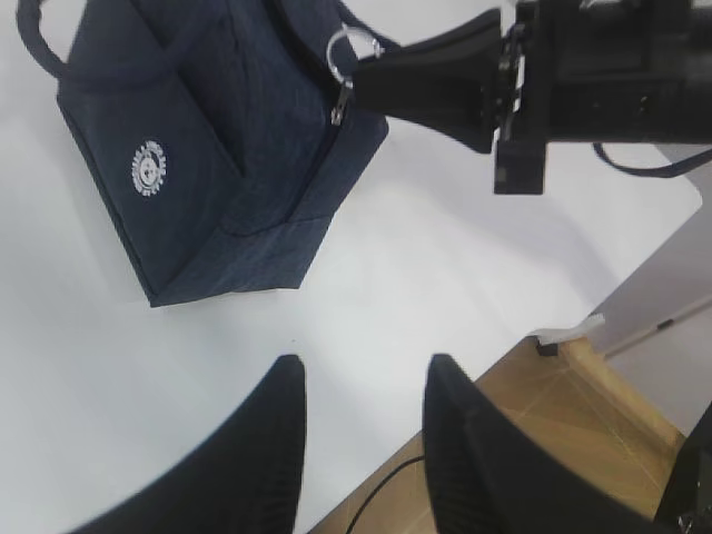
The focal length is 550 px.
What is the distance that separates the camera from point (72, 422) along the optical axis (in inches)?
12.95

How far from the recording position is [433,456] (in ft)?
0.35

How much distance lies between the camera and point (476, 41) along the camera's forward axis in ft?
0.78

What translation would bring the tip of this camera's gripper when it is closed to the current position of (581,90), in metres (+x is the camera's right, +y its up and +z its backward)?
(0.093, 0.099, -0.112)

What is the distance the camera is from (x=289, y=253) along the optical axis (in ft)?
1.21

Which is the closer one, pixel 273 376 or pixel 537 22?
pixel 273 376

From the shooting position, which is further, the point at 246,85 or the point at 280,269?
the point at 280,269

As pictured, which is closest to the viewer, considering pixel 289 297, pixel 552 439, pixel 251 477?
pixel 251 477

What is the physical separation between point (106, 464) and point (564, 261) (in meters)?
0.47

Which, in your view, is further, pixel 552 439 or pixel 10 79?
pixel 552 439

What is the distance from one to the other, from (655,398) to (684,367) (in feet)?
0.51

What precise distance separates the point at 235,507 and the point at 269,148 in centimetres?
22.6

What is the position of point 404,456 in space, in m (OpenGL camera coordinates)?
(0.035, -0.152, -0.403)

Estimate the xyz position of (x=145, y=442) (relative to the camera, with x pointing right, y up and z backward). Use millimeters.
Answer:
(-129, -118, -338)

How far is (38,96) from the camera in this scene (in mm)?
444

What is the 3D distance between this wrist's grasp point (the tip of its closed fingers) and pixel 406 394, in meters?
0.32

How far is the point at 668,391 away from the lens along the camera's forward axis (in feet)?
4.54

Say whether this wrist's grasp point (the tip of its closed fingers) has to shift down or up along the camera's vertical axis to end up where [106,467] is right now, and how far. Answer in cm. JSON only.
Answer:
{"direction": "down", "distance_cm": 9.6}

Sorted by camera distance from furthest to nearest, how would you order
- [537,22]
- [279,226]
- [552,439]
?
[552,439], [279,226], [537,22]

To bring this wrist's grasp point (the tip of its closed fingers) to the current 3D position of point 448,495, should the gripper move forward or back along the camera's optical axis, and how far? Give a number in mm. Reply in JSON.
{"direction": "back", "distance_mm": 27}

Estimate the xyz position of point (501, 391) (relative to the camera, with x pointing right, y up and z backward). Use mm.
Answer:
(363, -356, -1378)

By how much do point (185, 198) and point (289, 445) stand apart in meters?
0.24

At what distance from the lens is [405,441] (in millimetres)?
407

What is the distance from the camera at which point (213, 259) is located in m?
0.32

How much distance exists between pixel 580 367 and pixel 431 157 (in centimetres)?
110.4

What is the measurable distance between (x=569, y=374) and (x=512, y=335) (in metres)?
1.11

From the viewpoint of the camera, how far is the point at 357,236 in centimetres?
49.4
